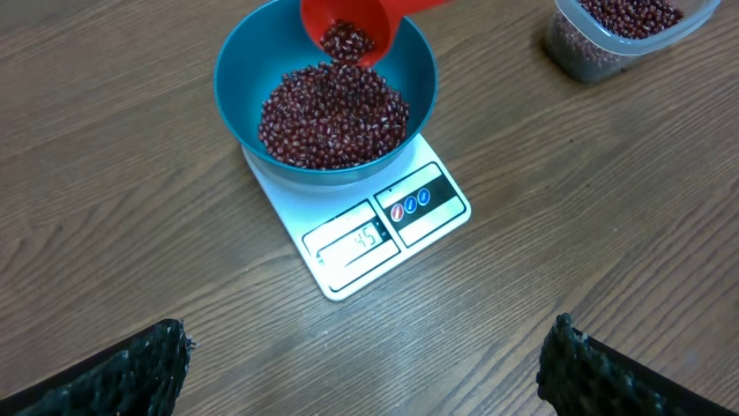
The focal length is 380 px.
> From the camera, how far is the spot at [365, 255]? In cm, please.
32.1 centimetres
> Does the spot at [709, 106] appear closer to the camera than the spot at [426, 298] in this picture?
No
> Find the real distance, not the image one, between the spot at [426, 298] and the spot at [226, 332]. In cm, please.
17.1 centimetres
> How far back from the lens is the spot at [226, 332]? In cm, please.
31.0 centimetres
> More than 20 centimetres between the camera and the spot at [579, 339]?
No
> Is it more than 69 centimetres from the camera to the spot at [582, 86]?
No
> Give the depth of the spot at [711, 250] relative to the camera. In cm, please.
35.6 centimetres
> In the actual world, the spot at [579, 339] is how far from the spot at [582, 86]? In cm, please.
41.7 centimetres
